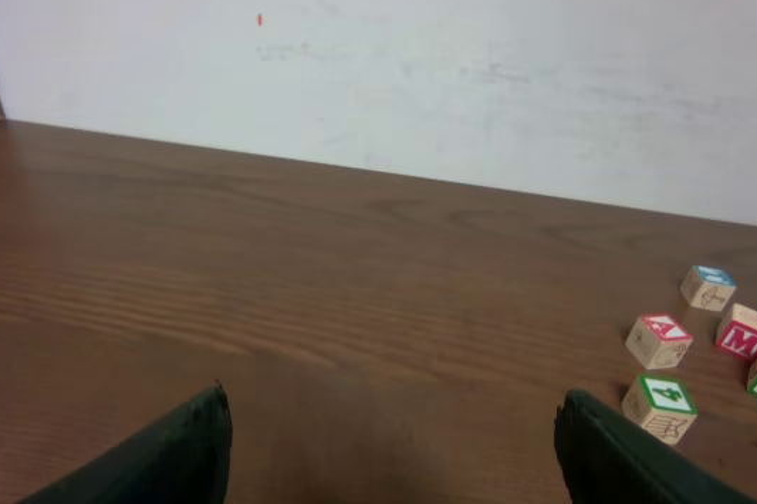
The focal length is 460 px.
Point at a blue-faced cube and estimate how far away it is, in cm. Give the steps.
Location: (709, 284)
Opposite edges: (703, 309), (712, 267)
Apparent size = sqrt((712 - 703)^2 + (309 - 267)^2) = 43 px
True size ≈ 4.0 cm
Distance = focal length * true size / apparent size = 460 * 4.0 / 43 = 42.8 cm
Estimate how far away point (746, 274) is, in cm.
50.0
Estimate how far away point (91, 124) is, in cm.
61.3
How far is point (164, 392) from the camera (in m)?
0.288
